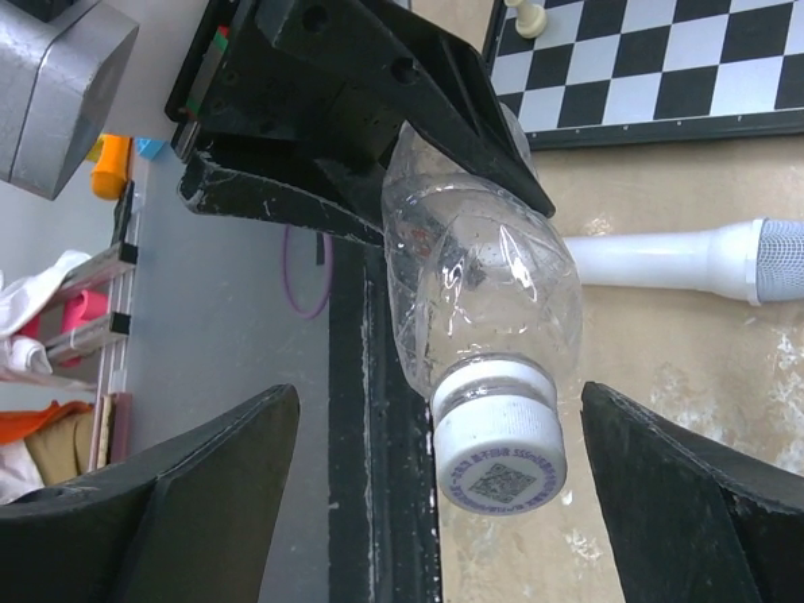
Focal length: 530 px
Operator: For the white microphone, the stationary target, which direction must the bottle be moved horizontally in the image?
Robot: Right.
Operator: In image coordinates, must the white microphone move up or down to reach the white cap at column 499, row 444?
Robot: Down.
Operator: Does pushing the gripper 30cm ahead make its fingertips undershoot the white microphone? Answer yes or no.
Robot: No.
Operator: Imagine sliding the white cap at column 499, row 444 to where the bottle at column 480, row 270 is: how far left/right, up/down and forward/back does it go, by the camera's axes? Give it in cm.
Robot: 0.1cm left, 3.9cm up, 3.4cm forward.
